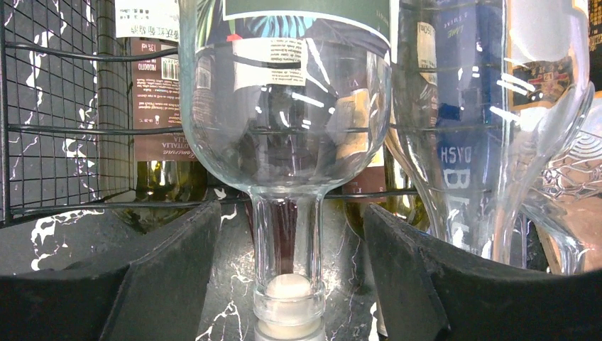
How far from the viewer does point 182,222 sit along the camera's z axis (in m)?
0.12

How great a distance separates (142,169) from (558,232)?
25.8 centimetres

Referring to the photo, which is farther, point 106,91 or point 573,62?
point 106,91

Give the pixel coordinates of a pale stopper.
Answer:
(289, 288)

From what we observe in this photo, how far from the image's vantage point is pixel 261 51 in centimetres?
9.7

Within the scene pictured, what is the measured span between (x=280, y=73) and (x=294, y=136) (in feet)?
0.07

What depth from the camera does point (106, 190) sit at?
211 mm

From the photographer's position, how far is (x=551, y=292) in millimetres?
44

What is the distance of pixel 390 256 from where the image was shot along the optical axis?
0.363ft

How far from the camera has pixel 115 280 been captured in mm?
65

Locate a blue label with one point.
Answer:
(454, 142)

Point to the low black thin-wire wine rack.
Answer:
[50,128]

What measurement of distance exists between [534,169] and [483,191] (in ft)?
0.07

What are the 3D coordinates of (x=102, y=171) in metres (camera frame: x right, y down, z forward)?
(-0.132, -0.001, 0.209)

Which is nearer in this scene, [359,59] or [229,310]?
[359,59]

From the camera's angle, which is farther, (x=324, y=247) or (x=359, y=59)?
(x=324, y=247)

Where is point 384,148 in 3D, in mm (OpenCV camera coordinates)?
(65, -19, 224)

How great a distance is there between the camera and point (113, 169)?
206 mm

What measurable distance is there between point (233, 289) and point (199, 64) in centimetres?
23.7

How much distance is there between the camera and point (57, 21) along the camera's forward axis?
0.26 m
